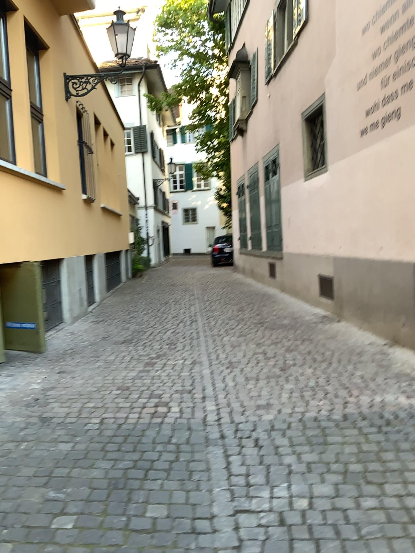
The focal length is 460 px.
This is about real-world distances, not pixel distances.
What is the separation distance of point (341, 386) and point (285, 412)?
2.18 feet

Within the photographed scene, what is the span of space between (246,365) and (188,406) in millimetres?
1087

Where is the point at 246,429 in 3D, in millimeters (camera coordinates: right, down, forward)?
(269, 1077, 3127)

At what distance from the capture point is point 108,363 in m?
4.72

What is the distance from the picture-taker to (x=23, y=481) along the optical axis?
2457 mm

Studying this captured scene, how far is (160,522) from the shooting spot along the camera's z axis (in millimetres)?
2146

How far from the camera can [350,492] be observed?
2.32 metres

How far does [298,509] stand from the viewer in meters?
2.20

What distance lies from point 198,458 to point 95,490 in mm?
651

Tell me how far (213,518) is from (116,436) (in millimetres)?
1064

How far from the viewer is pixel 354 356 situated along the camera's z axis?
14.9 feet

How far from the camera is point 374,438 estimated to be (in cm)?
287

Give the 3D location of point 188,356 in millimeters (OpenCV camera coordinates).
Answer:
(-196, 912, 4906)

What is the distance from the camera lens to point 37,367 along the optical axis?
179 inches

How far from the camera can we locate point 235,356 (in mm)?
4809

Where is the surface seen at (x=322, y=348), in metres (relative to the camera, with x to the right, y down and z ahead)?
(1.22, 0.81, 4.88)

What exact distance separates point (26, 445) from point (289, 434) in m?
1.68
